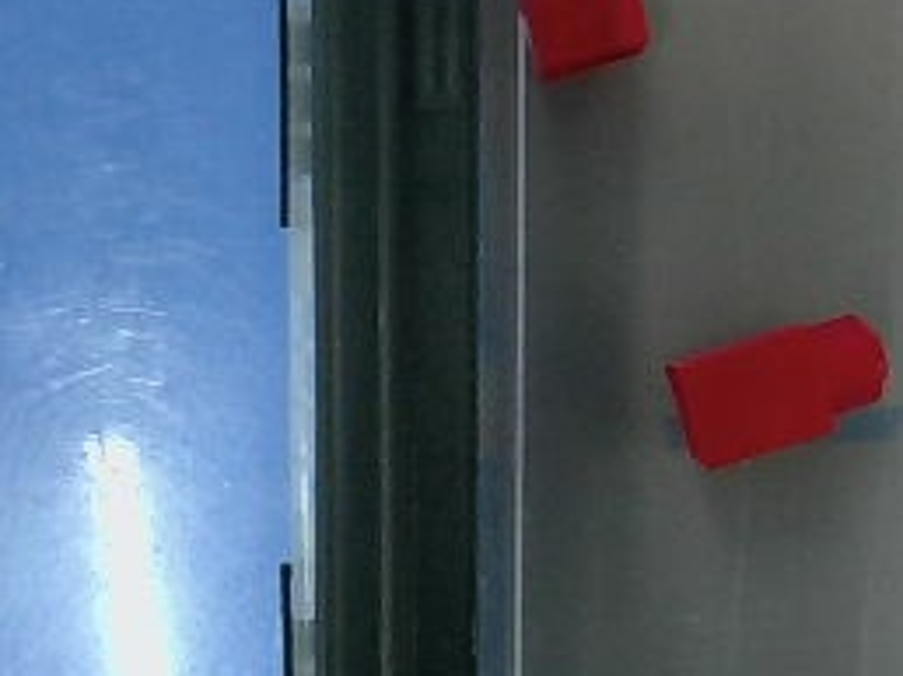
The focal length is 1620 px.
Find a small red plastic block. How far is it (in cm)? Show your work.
Position in the image: (764, 394)
Endpoints: (679, 417), (888, 358)
Size in pixels = √((888 − 679)² + (417 − 358)²) = 217 px
True size ≈ 6.1 cm
Distance = focal length × true size / size in pixels = 1620 × 6.1 / 217 = 45.5 cm
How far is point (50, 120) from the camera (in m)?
0.480
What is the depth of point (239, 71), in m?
0.477
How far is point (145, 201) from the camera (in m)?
0.481
